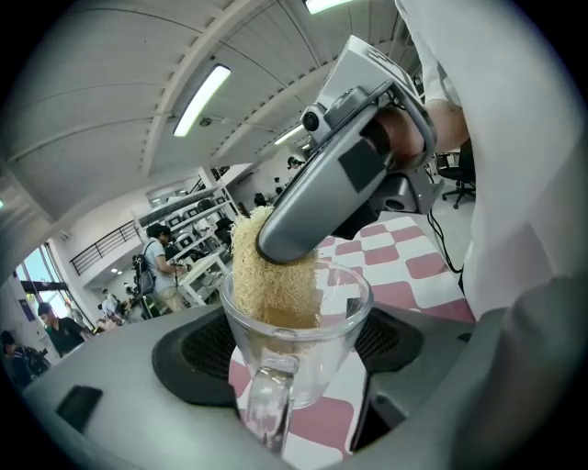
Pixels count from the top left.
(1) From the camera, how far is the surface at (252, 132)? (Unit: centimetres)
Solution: approx. 313.1 centimetres
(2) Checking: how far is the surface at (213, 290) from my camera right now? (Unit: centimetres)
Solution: approx. 213.9 centimetres
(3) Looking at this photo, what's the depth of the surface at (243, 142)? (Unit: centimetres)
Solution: approx. 340.5 centimetres
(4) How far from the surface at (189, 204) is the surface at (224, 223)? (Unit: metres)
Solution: approx. 1.042 metres
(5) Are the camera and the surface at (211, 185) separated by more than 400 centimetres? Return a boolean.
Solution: false
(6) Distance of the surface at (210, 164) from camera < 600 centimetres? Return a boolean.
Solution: true
